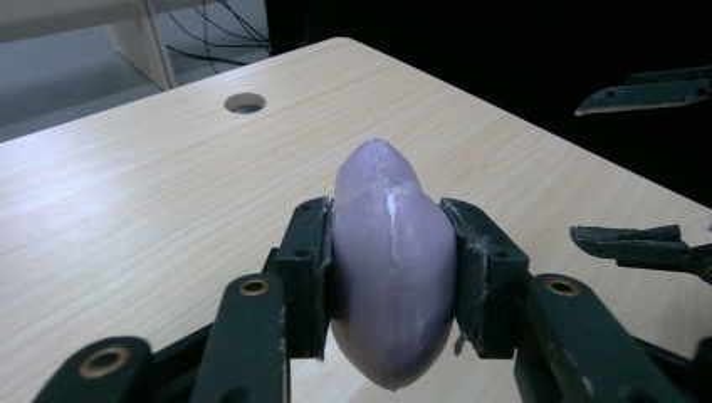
Tell me if the spot at (136, 96) is nearer to the camera than 100 centimeters. Yes or no?
no

So how far away from us is the spot at (622, 197) in this picture, in centimeters?
It's 38.4 centimeters away.

Under 9 centimeters from the camera, the spot at (538, 287)? Yes or no?
yes

From where this photo was taken, how far away is the spot at (170, 380), in centimeters?
The spot at (170, 380) sits about 6.3 centimeters away.

